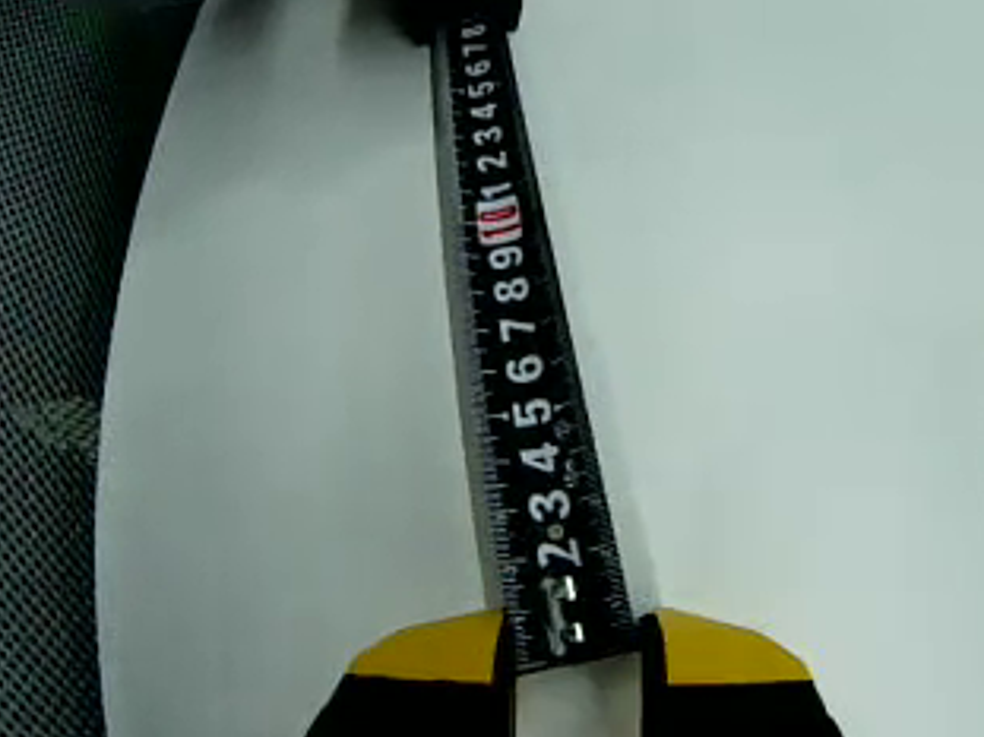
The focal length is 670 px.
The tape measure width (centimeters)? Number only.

2.4

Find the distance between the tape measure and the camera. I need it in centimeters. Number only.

11.7

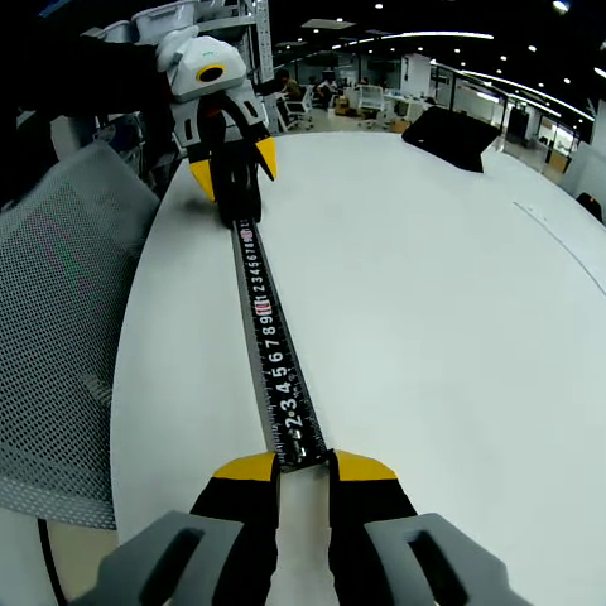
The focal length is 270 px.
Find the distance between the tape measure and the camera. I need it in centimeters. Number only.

13.4

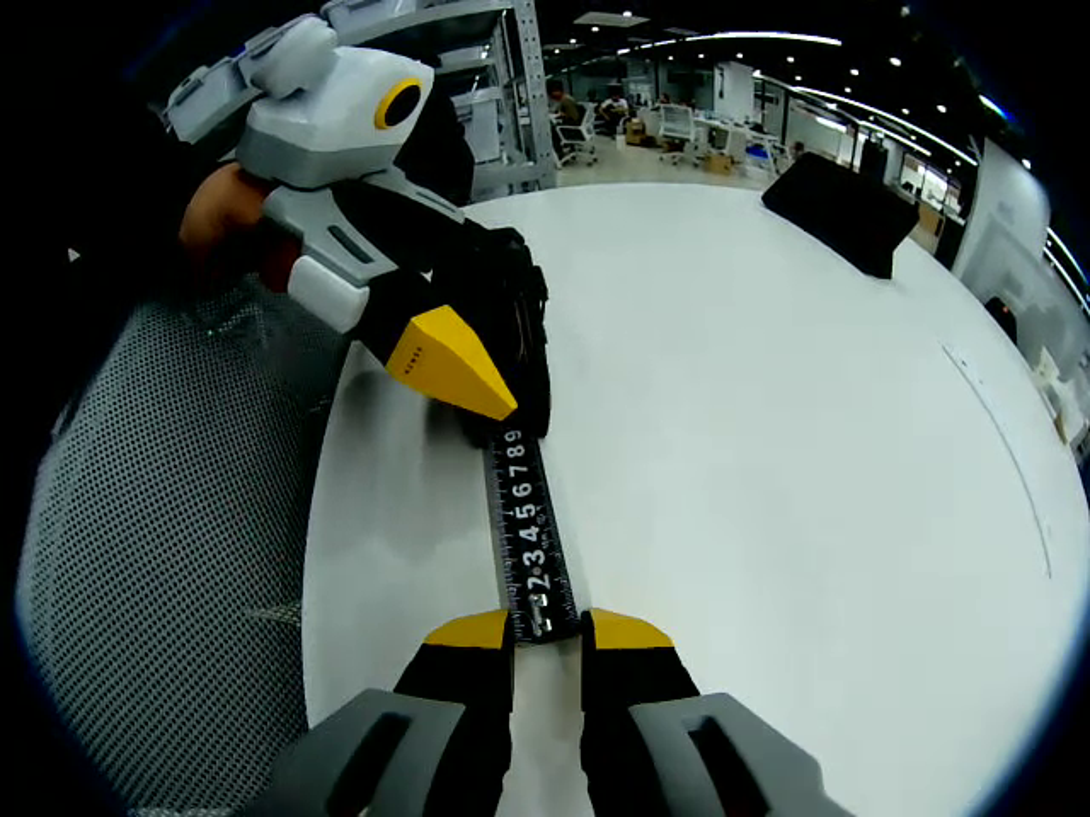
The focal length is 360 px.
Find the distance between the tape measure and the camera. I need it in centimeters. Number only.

10.5

